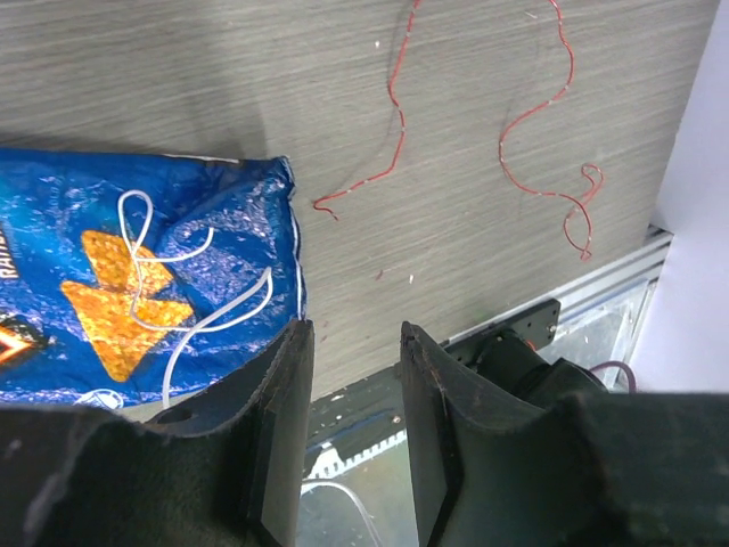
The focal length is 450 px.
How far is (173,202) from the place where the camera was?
0.818ft

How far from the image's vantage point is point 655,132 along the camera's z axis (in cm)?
47.1

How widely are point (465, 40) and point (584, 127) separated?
6.71 inches

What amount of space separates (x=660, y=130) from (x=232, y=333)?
479mm

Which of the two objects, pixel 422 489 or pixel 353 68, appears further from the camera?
pixel 353 68

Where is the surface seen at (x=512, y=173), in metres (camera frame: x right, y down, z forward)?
(0.131, -0.091, 0.399)

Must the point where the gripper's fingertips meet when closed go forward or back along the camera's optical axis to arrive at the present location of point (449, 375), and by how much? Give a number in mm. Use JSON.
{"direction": "back", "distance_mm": 54}

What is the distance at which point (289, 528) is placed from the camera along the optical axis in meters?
0.103

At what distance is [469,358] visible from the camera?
490mm

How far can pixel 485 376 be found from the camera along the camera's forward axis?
1.578ft

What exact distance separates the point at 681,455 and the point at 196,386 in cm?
32.0

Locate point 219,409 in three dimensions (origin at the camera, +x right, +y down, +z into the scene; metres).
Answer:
(-0.025, 0.023, 0.076)

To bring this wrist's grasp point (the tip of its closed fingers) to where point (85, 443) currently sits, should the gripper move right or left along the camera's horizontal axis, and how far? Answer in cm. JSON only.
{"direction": "left", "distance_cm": 1.7}

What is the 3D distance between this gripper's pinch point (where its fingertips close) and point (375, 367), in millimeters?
298

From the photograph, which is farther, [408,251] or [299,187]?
[408,251]

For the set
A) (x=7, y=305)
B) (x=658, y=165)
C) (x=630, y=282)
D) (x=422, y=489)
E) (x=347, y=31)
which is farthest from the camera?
(x=630, y=282)

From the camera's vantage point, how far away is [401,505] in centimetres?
59.6

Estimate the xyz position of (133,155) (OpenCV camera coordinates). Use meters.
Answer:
(-0.125, -0.065, 0.240)

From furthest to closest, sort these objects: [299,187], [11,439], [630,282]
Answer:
[630,282] > [299,187] > [11,439]

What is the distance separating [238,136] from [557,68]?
0.267m

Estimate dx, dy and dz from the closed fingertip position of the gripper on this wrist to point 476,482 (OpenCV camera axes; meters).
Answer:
(0.017, 0.008, -0.093)

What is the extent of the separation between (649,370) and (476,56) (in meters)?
0.628

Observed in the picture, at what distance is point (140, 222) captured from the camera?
0.802 ft

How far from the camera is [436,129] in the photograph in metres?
0.338

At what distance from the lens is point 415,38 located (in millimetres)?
295

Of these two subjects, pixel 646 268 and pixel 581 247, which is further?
pixel 646 268

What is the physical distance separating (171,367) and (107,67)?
0.184 meters
